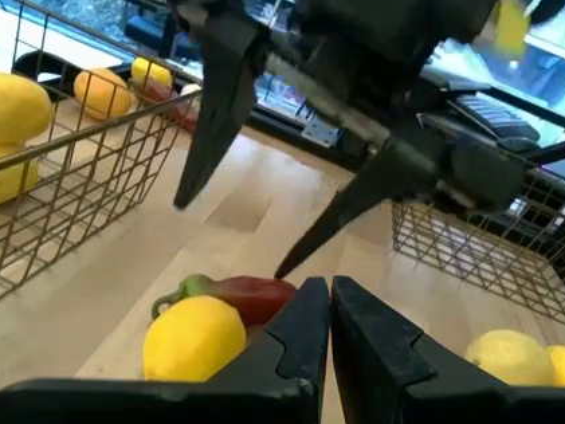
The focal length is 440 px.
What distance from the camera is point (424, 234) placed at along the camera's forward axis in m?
0.579

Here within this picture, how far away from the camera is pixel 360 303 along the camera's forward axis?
89mm

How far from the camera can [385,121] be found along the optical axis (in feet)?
0.643

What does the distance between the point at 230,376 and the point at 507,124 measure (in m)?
1.164

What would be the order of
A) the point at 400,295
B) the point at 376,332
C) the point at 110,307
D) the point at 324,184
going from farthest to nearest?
the point at 324,184
the point at 400,295
the point at 110,307
the point at 376,332

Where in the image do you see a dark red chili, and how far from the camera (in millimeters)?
(246, 298), 298 millimeters

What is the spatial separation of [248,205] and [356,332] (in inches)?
15.97

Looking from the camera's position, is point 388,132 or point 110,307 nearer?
point 388,132

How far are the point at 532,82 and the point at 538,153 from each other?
2757 mm

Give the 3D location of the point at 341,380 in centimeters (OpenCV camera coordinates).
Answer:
(1.1, 3.0, 7.7)

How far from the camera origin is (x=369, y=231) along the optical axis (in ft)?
1.738

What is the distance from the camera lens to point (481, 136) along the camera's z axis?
3.122ft

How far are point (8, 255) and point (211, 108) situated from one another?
7.73 inches

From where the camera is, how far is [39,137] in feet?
1.429

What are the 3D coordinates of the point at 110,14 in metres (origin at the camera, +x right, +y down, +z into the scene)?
(-1.101, -1.268, 2.793)

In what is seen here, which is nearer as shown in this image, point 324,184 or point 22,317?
point 22,317

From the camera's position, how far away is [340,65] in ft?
0.628

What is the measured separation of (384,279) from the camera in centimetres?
45.0
